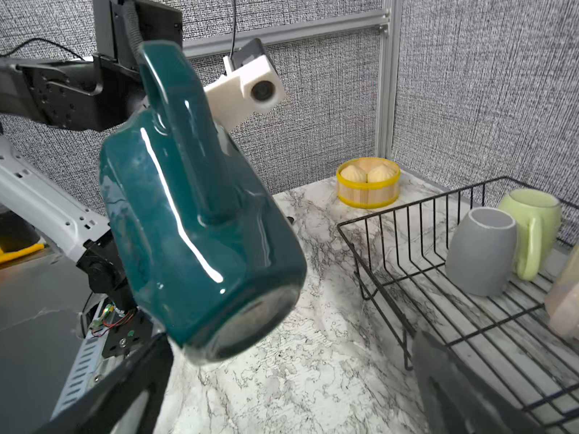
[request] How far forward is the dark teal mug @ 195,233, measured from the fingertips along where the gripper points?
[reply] 14 mm
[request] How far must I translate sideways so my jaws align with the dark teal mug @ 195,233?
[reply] left: 37 mm
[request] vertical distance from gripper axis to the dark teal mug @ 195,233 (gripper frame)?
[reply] up: 40 mm
